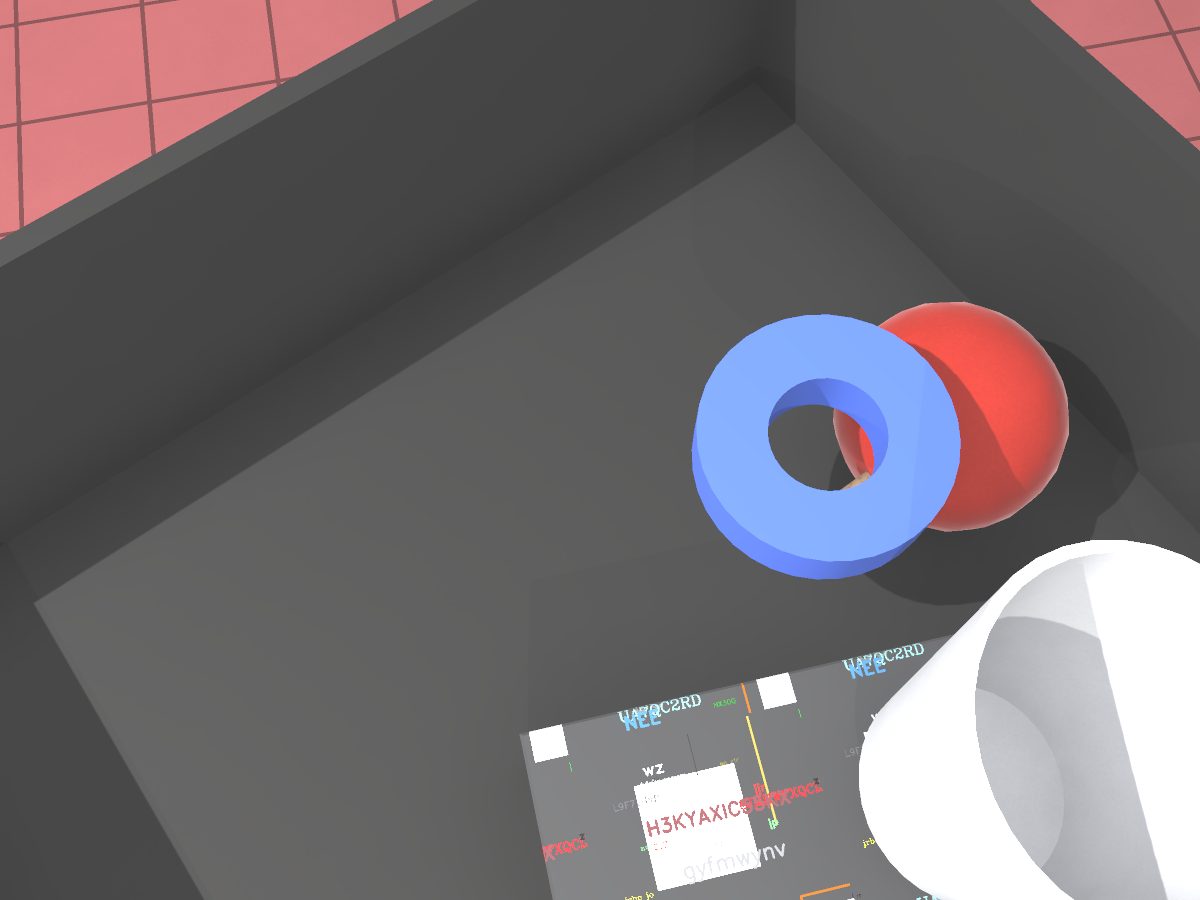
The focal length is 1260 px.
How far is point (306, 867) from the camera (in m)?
0.372
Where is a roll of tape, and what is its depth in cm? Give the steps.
Location: (854, 386)
Endpoints: (705, 388), (941, 506)
Apparent span = sqrt((941 - 705)^2 + (506 - 388)^2) = 264 px
Actual span ≈ 6.9 cm
Distance = focal length * actual span / apparent span = 1260 * 6.9 / 264 = 32.9 cm
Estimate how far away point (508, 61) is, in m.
0.381
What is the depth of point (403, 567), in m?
0.408
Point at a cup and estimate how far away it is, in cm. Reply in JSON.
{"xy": [1052, 738], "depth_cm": 34.1}
